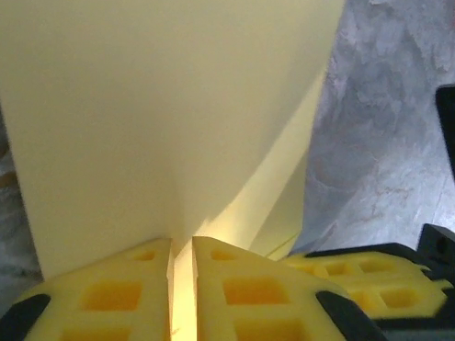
Seen from the camera, the yellow paper located at (x=159, y=85) lies at a depth of 8 cm.
From the hand camera's perspective, the yellow paper located at (x=159, y=85) is offset from the gripper centerline by 4 cm up.
